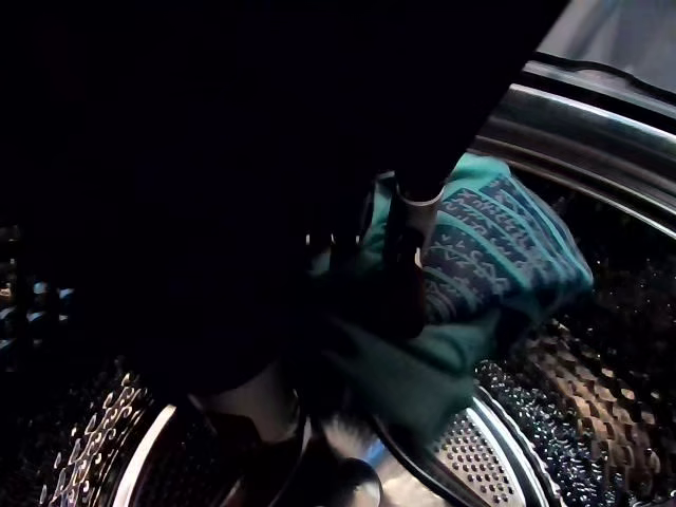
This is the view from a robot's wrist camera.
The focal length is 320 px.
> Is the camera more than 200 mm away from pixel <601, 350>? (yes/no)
yes
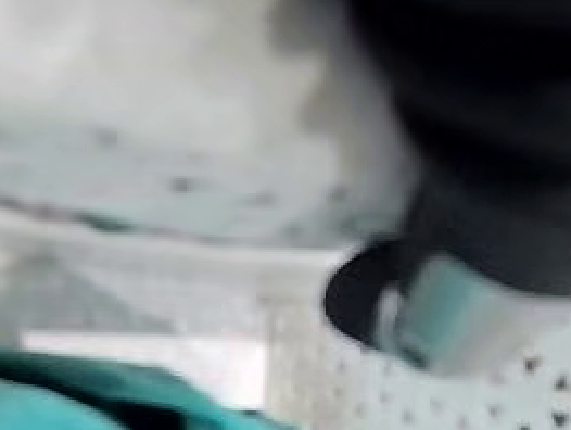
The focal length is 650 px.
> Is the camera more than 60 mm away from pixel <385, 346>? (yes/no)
yes
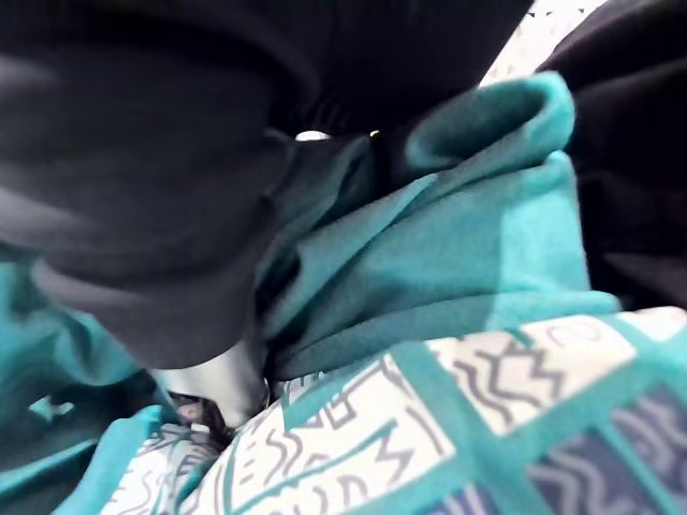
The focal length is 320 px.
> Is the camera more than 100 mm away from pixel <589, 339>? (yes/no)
no
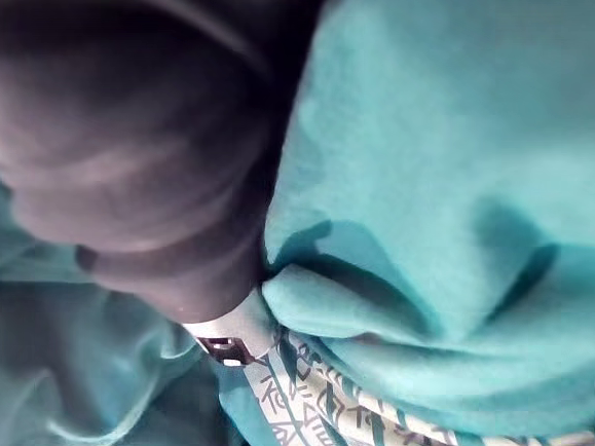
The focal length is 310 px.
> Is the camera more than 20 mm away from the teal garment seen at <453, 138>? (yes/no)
yes
